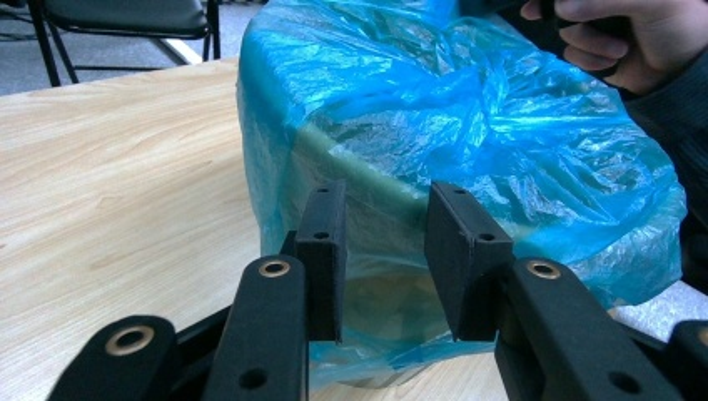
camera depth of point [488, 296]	7.8 cm
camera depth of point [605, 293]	12.6 cm
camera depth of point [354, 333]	15.4 cm
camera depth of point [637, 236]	13.9 cm
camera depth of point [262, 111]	15.0 cm
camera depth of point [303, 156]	13.7 cm
